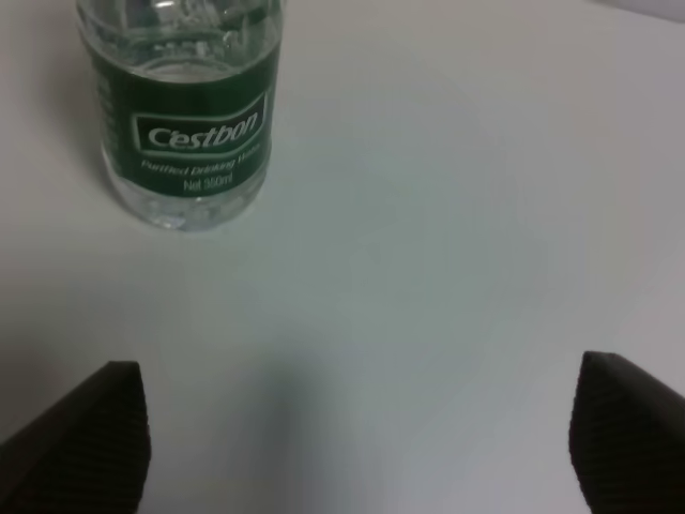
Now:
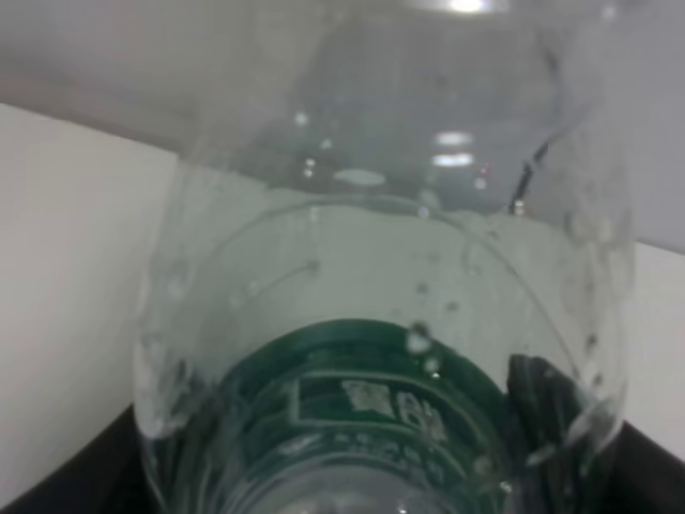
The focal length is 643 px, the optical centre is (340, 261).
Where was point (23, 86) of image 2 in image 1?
out of view
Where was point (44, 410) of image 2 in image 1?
out of view
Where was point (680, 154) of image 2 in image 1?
out of view
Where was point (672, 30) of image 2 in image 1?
out of view
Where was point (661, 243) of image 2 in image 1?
out of view
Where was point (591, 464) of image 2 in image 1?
on the gripper
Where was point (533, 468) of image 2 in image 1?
on the gripper
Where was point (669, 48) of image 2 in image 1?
out of view
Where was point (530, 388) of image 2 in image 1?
on the gripper
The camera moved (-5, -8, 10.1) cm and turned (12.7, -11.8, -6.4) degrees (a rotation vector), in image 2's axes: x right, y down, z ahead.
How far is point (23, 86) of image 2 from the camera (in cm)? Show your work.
Same point in image 1: out of view, so can't triangulate
Depth by eye ≈ 33.4 cm
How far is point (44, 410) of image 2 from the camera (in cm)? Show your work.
Same point in image 1: out of view, so can't triangulate
Depth by eye ≈ 20.7 cm
